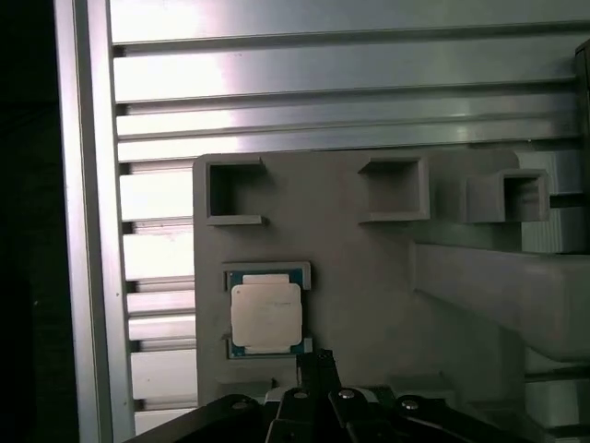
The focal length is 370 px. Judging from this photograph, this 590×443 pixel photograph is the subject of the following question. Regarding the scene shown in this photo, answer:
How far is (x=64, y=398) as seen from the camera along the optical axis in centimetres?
106.8

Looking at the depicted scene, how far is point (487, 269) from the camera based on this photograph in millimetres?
147

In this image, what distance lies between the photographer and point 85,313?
244mm

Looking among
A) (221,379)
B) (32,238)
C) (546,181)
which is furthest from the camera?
(32,238)

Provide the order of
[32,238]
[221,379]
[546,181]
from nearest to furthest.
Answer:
[546,181], [221,379], [32,238]

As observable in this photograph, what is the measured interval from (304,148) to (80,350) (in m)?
0.20

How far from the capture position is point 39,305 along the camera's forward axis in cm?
106.4

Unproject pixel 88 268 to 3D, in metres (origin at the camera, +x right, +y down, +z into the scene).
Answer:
(-0.138, 0.029, 0.244)

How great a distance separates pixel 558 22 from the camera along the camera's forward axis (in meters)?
0.25

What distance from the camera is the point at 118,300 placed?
24.5cm

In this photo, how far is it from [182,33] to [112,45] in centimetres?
4.8

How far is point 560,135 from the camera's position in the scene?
25.1 centimetres

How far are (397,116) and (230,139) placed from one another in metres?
0.12

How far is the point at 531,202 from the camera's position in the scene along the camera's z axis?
0.21 metres

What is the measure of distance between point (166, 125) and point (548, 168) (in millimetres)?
264

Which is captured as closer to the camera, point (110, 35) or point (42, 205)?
point (110, 35)

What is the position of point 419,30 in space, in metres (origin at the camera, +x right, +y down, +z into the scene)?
(0.087, -0.134, 0.250)

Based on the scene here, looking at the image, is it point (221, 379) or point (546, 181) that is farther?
point (221, 379)

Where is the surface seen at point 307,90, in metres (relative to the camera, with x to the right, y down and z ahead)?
(0.010, -0.091, 0.248)

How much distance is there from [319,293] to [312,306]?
10mm

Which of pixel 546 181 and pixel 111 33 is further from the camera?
pixel 111 33

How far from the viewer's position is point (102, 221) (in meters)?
0.24

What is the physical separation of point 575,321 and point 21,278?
130.8 centimetres
